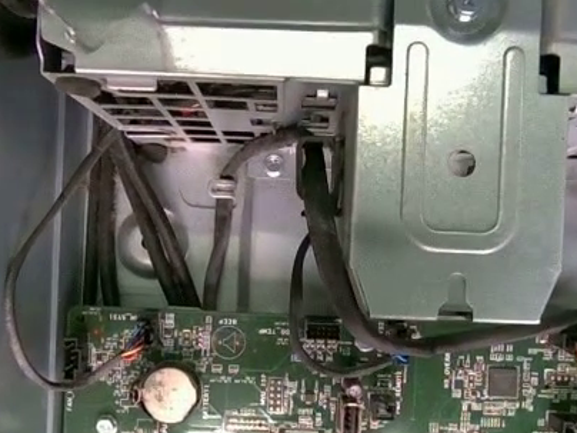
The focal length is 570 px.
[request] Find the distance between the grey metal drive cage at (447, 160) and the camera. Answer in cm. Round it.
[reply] 13 centimeters.
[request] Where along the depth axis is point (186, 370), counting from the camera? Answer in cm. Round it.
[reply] 20 centimeters.
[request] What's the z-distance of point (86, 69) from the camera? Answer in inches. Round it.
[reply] 5 inches.
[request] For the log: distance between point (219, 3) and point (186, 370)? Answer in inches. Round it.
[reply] 5 inches.
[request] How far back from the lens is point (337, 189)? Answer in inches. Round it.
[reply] 6 inches.
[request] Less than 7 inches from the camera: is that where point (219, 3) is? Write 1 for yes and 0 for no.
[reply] 1
